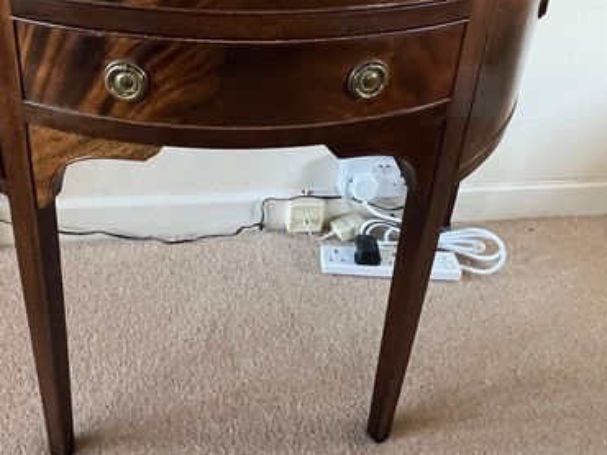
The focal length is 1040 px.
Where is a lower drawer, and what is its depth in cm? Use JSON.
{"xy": [235, 76], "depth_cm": 135.3}
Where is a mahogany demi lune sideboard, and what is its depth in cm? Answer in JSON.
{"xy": [212, 2], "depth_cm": 130.3}
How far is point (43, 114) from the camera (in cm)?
141.9
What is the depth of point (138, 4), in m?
1.31
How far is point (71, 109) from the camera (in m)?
1.40
